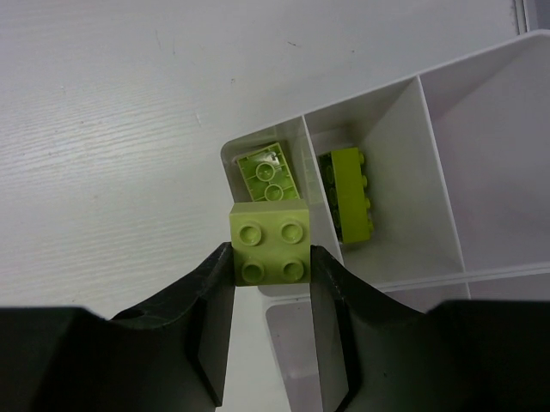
1. In this picture, how far from the camera is pixel (52, 103) in meters? Leave out the unit.
0.244
2. I'd like to know which is nearer the camera: pixel (181, 314) or pixel (509, 191).
pixel (181, 314)
3. How far from pixel (52, 103) is pixel (468, 88) in meters? Leave out the unit.
0.273
